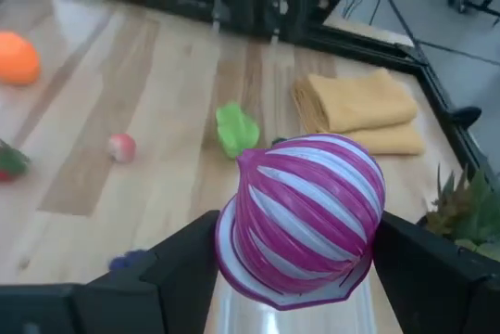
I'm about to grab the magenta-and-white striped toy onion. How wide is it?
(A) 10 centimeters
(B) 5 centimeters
B
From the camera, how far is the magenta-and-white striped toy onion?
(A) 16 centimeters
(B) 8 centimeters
B
